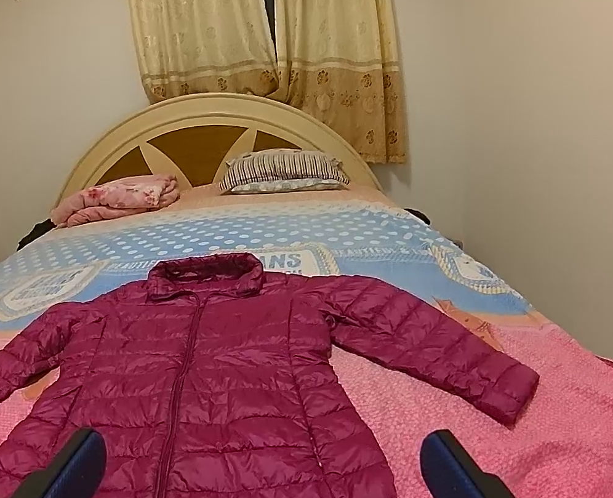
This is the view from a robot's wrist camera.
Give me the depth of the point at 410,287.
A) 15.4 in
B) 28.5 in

B

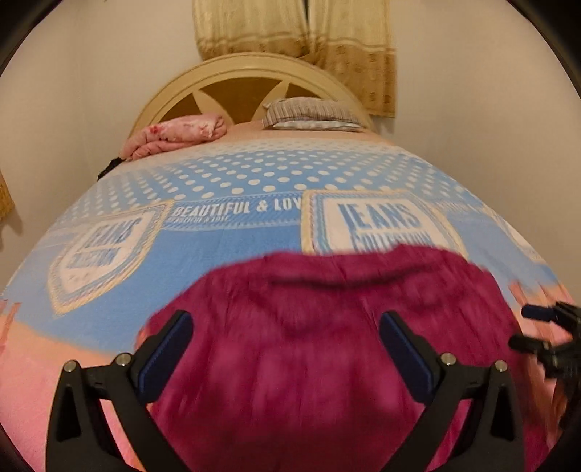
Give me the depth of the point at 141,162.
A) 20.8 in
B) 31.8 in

B

